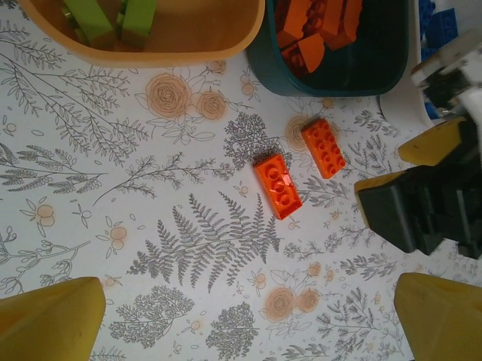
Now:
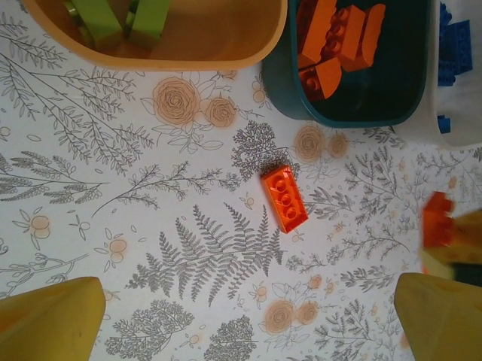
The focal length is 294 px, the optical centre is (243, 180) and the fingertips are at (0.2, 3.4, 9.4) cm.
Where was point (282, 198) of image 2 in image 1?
[275, 185]
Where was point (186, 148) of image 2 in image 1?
[179, 140]
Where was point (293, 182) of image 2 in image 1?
[286, 171]
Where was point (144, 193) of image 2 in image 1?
[142, 183]
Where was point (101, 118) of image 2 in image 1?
[98, 113]
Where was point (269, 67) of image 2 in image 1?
[255, 58]
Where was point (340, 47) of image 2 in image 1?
[321, 23]
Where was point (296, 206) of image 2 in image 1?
[290, 193]
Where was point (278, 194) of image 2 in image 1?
[271, 182]
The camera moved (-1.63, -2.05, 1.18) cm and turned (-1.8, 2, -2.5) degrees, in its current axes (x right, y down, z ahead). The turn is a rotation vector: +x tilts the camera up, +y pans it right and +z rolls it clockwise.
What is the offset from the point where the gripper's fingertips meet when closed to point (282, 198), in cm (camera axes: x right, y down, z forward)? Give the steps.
Match in image 1: (275, 185)
Lens distortion: small
Corrected for the turn = (275, 185) rotated by (1.8, -2, 2.5) degrees = (265, 177)
Parallax in y = 177 - 198 = -21 px
Pixels from centre = 177 - 180 = -3 px
Depth = (focal length * move down - pixels from centre * move ahead) / parallax = (294 * (-2.05) - (-3) * 1.18) / (-21) = (-602.7 - (-3.54)) / (-21) = -599.16 / (-21) = 28.5 cm
Right of the camera = (x - centre x) * depth / focal length = (282 - 243) * 28.5 / 294 = 3.8 cm
Down from the camera = (y - centre y) * depth / focal length = (198 - 180) * 28.5 / 294 = 1.7 cm
From the fingertips = (right, down, depth) - fingertips = (3.8, 1.7, 28.5) - (0.2, 3.4, 9.4) = (3.6, -1.7, 19.1) cm
Between the fingers? no
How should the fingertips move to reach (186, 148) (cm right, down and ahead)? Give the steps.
Match in image 1: (179, 140)
Lens distortion: small
Corrected for the turn = (179, 140) rotated by (1.8, -2, 2.5) degrees = (170, 127)
Parallax in y = 127 - 148 = -21 px
Pixels from centre = 127 - 180 = -53 px
Depth = (focal length * move down - pixels from centre * move ahead) / parallax = (294 * (-2.05) - (-53) * 1.18) / (-21) = (-602.7 - (-62.54)) / (-21) = -540.16 / (-21) = 25.7 cm
Right of the camera = (x - centre x) * depth / focal length = (186 - 243) * 25.7 / 294 = -5.0 cm
Down from the camera = (y - centre y) * depth / focal length = (148 - 180) * 25.7 / 294 = -2.8 cm
From the fingertips = (right, down, depth) - fingertips = (-5.0, -2.8, 25.7) - (0.2, 3.4, 9.4) = (-5.2, -6.2, 16.3) cm
Between the fingers? no
